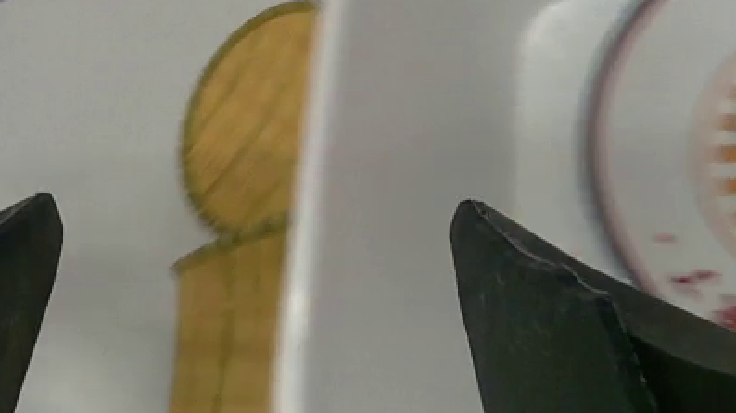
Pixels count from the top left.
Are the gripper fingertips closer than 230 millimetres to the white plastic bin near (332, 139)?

yep

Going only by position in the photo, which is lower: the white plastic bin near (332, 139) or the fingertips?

the fingertips

